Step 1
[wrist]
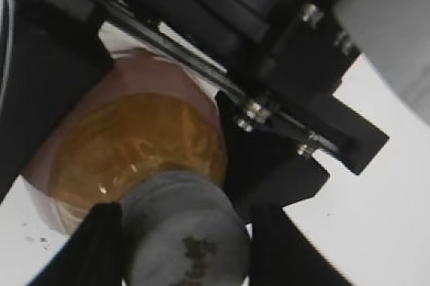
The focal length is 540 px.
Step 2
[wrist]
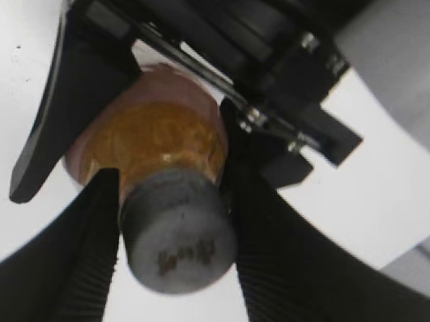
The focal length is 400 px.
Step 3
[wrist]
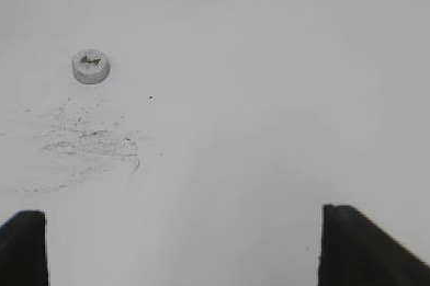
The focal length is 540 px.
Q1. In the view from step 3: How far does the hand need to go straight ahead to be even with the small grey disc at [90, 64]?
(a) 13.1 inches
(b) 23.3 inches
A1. (a)

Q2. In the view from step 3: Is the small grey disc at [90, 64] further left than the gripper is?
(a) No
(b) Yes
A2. (b)

